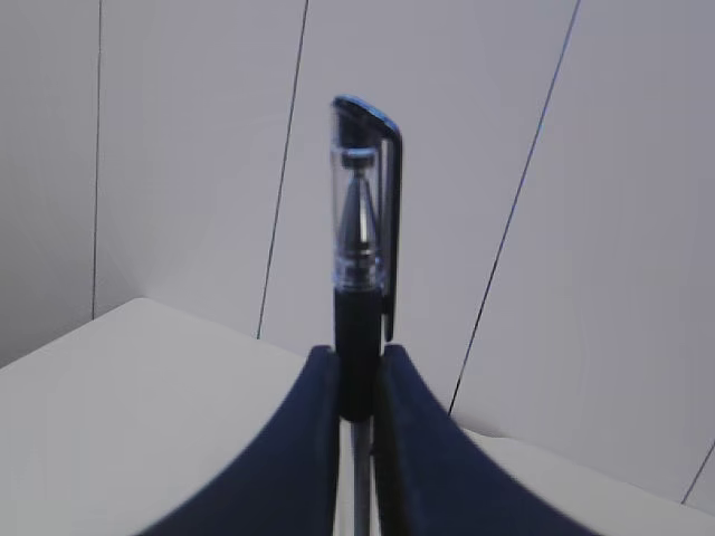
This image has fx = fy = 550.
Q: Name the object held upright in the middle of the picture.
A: It is a pen with its cap on.
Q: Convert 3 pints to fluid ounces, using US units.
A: Three US pints equal 48 US fluid ounces.
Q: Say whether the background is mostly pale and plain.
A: Yes, it is.
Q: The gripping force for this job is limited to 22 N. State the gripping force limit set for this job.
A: The gripping force limit is 22 N.
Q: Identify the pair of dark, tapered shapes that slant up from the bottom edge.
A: They are the fingers of the gripper.
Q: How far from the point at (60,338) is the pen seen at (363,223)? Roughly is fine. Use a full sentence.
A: The distance separating the pen seen at (363,223) and the point at (60,338) is roughly 1.07 metres.
